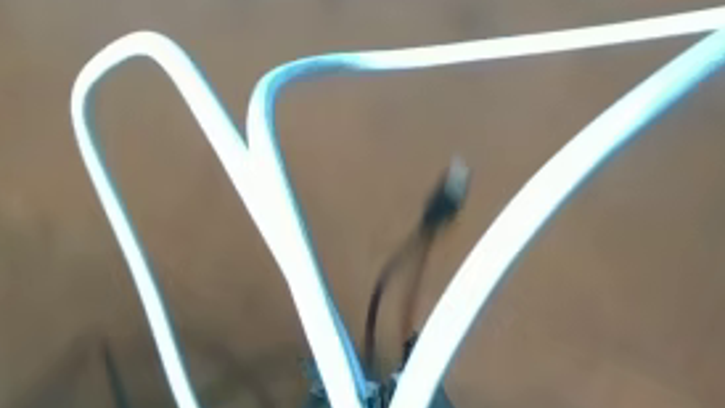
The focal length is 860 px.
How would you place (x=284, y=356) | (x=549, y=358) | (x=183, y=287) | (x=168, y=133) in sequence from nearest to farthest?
(x=549, y=358), (x=284, y=356), (x=183, y=287), (x=168, y=133)

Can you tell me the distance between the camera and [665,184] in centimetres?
48.3

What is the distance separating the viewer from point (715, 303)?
0.440m

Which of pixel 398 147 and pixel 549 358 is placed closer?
pixel 549 358

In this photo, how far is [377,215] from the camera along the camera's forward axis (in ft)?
1.681

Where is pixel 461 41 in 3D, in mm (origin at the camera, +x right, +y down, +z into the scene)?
(67, -110, 575)

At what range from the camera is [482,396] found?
1.443 feet

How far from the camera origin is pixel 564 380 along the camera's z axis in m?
0.435

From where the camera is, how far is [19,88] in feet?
2.113

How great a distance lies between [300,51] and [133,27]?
147 millimetres

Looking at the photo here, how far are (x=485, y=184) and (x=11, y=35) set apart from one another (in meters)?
0.418

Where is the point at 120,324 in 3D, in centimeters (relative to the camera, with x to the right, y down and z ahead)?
(-14.2, 7.0, 51.0)

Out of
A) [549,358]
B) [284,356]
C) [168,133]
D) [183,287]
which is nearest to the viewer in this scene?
[549,358]

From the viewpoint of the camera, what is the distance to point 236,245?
1.716ft

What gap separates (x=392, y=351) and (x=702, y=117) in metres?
0.227

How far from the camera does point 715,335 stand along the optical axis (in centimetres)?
43.2

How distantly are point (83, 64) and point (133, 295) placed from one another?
8.54 inches

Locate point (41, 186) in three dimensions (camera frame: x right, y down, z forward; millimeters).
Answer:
(-219, -12, 583)

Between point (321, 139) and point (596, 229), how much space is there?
18.2cm

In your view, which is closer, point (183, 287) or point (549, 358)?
point (549, 358)

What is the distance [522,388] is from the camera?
0.438m

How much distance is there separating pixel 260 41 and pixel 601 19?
239mm
